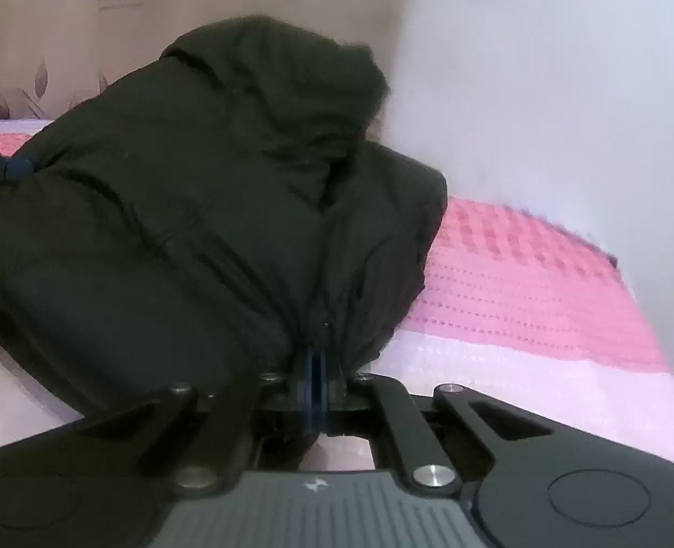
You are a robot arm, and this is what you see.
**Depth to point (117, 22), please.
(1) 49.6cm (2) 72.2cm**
1

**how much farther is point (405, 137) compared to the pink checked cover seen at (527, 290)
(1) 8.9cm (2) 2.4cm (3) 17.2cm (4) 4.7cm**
3

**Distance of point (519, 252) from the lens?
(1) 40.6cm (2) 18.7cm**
1

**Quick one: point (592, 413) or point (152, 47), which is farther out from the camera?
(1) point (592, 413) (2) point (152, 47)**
2

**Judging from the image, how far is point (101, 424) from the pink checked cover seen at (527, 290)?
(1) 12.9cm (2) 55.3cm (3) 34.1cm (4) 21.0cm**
3

